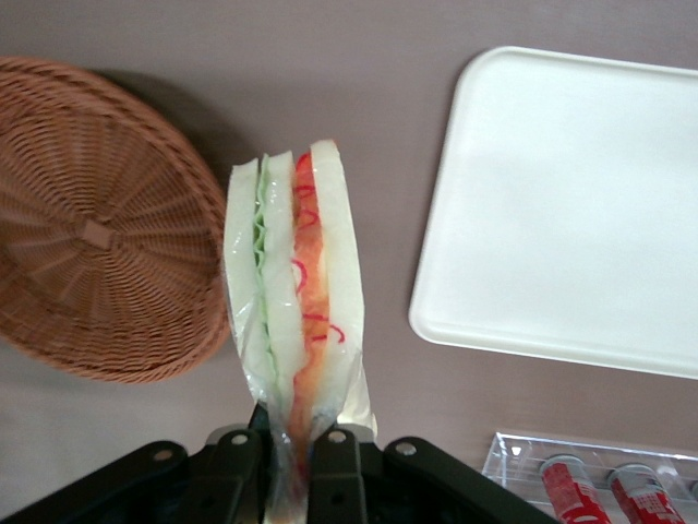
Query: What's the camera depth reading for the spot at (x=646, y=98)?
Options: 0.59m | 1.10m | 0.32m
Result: 0.32m
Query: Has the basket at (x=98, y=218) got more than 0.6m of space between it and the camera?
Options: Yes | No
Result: No
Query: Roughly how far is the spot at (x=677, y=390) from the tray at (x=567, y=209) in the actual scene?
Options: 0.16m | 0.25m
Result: 0.25m
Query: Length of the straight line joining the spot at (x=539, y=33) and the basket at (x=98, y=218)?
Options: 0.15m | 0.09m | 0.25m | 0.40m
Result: 0.40m
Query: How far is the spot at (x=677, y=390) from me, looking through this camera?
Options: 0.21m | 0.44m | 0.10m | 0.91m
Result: 0.44m
